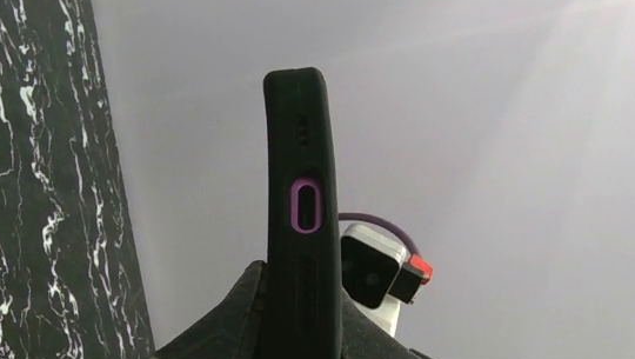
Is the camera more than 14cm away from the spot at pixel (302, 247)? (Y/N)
N.
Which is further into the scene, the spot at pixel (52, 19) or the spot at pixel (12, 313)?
The spot at pixel (52, 19) is deeper.
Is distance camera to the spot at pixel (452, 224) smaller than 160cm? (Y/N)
Y.
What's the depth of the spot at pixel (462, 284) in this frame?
The depth is 75.4cm.
